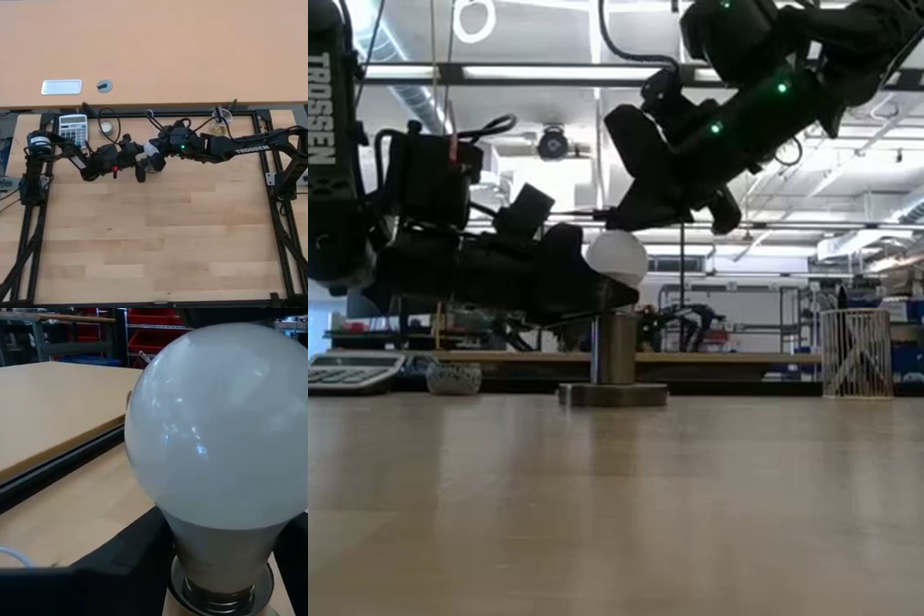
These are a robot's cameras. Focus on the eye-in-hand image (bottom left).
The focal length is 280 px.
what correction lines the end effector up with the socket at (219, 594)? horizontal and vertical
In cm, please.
left by 0.2 centimeters, down by 1.9 centimeters
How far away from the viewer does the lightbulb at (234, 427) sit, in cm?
5.6 centimeters
